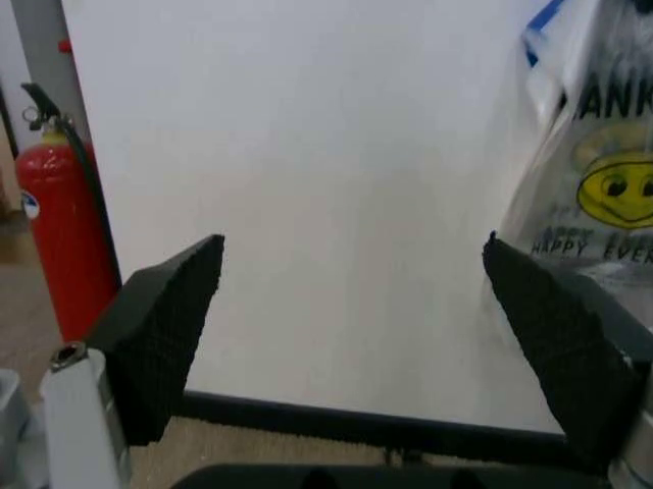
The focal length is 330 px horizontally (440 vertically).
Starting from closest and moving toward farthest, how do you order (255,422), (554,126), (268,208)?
1. (554,126)
2. (268,208)
3. (255,422)

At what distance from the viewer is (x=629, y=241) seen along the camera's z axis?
39.7 cm

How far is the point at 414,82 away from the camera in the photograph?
436mm

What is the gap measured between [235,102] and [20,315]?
3.384ft

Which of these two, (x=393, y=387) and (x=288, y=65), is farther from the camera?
(x=393, y=387)

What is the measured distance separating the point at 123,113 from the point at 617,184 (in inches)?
27.35

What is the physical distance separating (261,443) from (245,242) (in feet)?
0.943

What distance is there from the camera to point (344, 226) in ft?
1.647

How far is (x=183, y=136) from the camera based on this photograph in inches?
20.43

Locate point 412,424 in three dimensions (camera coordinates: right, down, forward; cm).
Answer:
(14.9, 22.9, 56.3)

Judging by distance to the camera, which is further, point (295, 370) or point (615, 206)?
point (295, 370)

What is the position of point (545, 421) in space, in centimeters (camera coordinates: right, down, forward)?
(34.8, 20.9, 52.1)

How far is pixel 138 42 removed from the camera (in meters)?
0.498

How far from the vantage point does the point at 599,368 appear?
0.243ft

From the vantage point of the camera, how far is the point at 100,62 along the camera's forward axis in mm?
518

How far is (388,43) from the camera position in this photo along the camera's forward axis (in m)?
0.431

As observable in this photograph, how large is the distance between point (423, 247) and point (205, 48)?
385 millimetres

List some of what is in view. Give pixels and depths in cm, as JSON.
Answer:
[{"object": "bag", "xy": [601, 182], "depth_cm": 39.8}]
